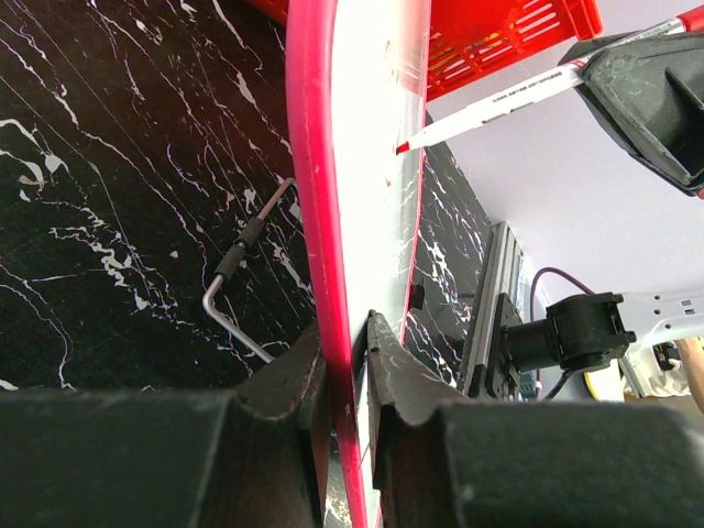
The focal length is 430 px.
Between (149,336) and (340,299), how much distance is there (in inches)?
6.66

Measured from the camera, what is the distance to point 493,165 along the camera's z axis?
748 millimetres

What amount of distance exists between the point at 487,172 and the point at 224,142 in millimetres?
561

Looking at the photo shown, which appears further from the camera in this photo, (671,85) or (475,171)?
(475,171)

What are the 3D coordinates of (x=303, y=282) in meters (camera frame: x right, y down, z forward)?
(-0.038, 0.011, 0.326)

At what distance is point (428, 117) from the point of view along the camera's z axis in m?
0.684

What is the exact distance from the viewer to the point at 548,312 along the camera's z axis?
556mm

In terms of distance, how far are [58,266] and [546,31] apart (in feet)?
1.641

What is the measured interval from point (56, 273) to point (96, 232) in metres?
0.030

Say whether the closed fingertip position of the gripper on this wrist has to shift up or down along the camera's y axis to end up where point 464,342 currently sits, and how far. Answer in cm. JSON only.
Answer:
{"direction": "down", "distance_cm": 7.1}

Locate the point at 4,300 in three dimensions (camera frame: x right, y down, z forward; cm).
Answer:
(-14.7, 1.4, 17.9)

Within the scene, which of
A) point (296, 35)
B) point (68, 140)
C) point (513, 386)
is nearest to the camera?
point (296, 35)

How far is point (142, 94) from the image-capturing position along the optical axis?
0.875 ft

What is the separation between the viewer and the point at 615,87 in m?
0.176

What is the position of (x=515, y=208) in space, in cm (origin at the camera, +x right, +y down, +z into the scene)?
(29.8, -11.0, 79.0)

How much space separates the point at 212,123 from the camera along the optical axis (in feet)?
1.006

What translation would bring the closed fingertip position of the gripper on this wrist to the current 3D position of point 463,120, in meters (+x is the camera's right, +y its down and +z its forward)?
(0.048, -0.081, 0.029)

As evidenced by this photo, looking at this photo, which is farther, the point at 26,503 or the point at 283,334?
the point at 283,334

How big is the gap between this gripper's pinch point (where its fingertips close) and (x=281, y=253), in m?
0.179

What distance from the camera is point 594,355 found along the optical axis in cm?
50.0

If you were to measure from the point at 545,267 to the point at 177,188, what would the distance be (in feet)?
2.540

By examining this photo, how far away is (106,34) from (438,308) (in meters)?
0.388

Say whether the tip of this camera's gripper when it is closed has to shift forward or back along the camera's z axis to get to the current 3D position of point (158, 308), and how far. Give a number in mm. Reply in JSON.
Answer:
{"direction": "forward", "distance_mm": 82}

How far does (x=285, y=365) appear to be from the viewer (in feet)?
0.319

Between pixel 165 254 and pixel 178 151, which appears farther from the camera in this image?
pixel 178 151

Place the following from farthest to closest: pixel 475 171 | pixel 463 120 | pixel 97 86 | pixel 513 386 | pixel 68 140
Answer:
1. pixel 475 171
2. pixel 513 386
3. pixel 97 86
4. pixel 68 140
5. pixel 463 120

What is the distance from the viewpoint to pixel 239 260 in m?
0.281
